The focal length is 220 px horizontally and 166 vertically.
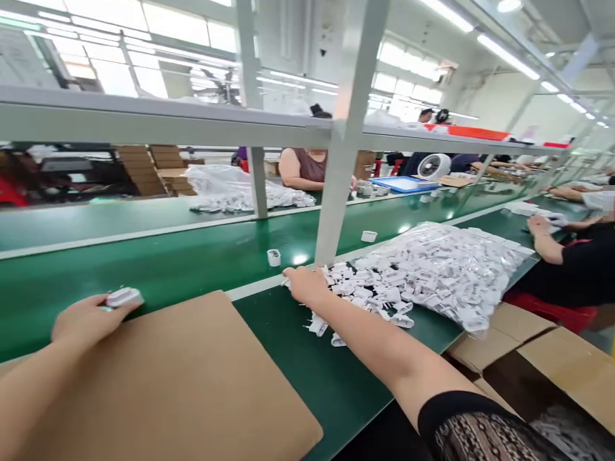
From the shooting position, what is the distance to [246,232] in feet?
3.60

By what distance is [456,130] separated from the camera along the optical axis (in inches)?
27.31

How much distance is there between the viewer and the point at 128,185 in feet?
9.65

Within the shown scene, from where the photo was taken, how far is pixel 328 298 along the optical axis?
0.39 metres

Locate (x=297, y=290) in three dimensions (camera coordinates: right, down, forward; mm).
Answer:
(-19, 159, 446)

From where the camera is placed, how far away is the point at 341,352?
1.253ft

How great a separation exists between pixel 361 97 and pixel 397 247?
472 millimetres

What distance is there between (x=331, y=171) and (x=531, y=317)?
843 mm

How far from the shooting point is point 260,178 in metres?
0.82

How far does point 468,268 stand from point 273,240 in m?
0.75

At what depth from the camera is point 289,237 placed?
1.05 metres

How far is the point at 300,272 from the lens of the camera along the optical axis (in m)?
0.50

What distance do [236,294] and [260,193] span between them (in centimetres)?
50.5

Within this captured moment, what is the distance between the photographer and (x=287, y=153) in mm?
1313

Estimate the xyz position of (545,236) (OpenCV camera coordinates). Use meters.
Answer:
(0.946, 0.028, 0.778)

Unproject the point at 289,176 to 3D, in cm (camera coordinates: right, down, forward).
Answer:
(-9.7, -40.9, 132.4)

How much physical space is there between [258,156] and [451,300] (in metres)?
0.79
